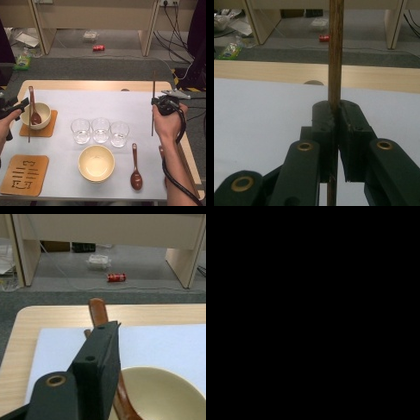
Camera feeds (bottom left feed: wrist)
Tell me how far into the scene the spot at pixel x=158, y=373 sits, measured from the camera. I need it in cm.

23.0

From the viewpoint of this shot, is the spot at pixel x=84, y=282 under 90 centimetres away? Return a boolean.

False

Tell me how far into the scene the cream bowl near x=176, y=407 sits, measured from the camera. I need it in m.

0.228

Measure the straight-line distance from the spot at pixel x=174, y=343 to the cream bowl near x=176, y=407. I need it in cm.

14.3

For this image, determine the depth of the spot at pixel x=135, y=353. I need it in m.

0.339

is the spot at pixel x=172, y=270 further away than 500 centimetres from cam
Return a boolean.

False

